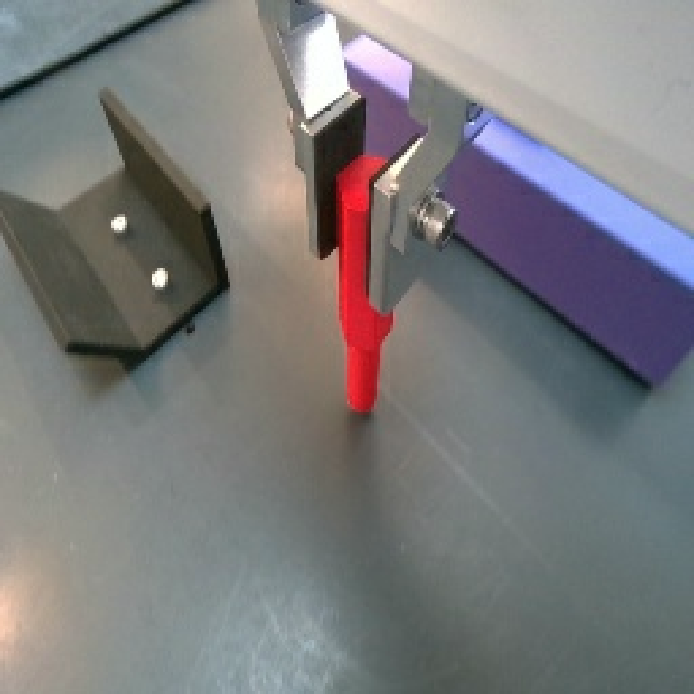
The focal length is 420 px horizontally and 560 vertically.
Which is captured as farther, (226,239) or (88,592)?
(226,239)

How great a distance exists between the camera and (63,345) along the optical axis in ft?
0.64

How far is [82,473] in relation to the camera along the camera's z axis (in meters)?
0.21

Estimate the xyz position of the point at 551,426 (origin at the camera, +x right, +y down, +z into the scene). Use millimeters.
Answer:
(107, 30, 211)

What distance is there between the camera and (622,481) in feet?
0.65

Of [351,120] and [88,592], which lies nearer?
[351,120]

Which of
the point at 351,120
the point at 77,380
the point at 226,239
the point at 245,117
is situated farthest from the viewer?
the point at 245,117

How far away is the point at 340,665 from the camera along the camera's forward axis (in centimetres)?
16.8

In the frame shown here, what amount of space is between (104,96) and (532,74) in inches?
11.16

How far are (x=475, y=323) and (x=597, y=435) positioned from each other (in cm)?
7.4

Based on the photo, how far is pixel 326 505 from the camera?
197 mm

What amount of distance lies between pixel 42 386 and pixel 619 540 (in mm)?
294

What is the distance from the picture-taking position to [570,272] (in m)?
0.22

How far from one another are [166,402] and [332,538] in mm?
103

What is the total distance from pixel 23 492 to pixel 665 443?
314 millimetres

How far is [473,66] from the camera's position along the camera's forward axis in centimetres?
7.0

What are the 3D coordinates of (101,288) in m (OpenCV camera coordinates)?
(-0.140, -0.026, 0.247)

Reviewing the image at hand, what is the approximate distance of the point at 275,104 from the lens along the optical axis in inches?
13.39

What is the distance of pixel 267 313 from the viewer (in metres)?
0.25

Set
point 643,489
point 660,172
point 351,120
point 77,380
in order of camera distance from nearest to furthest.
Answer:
point 660,172
point 351,120
point 643,489
point 77,380

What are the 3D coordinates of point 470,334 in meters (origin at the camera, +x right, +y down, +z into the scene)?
(0.073, -0.005, 0.237)

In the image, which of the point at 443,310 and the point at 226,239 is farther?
the point at 226,239

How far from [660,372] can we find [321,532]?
17.6 centimetres
